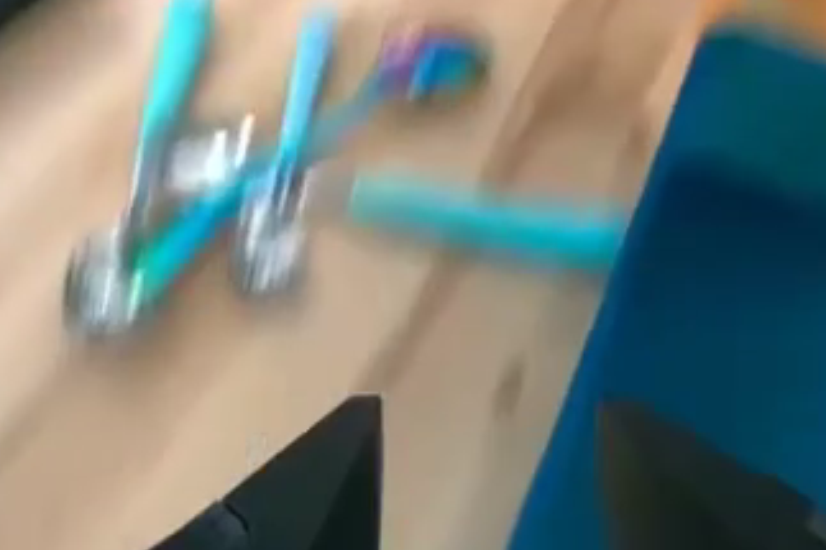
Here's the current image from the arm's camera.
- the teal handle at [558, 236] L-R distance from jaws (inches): 1.8 right
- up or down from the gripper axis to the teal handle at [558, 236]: down
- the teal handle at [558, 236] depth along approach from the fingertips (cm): 22.2
